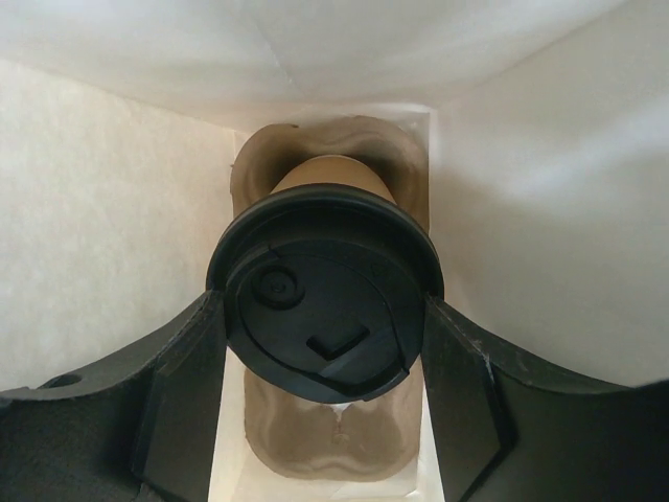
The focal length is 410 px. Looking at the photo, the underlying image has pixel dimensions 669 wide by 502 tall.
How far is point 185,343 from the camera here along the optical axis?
98 millimetres

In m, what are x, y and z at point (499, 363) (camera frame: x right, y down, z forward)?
(0.034, 0.023, 0.084)

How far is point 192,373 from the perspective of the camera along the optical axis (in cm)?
9.9

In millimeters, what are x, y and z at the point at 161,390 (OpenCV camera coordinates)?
(-35, 27, 81)

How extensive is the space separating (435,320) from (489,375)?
0.132ft

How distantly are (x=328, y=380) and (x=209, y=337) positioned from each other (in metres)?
0.06

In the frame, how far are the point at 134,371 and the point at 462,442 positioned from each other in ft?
0.25

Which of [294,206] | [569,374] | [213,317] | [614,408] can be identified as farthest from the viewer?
[294,206]

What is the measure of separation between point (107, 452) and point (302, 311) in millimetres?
84

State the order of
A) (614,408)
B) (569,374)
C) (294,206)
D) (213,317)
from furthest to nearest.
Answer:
(294,206) → (213,317) → (569,374) → (614,408)

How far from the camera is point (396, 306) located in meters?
0.14

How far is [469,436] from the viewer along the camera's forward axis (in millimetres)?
93

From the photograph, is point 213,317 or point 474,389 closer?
point 474,389

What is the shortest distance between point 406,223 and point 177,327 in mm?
79

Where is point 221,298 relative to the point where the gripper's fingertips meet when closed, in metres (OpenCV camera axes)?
(-0.035, -0.003, -0.012)

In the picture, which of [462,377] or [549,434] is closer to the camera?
[549,434]

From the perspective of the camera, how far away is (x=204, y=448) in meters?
0.11

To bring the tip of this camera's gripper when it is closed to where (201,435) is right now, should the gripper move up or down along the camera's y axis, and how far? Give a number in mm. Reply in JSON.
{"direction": "down", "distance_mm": 29}

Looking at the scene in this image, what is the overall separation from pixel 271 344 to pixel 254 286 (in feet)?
0.08

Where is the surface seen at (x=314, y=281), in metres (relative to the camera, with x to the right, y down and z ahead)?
(-0.007, 0.010, 0.138)

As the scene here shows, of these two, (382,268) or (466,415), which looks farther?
(382,268)

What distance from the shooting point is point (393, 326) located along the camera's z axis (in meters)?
0.14

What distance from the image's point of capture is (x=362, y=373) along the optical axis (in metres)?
0.15

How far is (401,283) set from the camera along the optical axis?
136 millimetres

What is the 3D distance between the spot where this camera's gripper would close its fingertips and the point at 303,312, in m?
0.01

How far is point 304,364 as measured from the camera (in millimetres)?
151

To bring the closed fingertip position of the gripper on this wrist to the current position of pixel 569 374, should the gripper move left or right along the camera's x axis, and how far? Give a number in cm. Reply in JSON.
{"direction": "right", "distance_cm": 4.8}
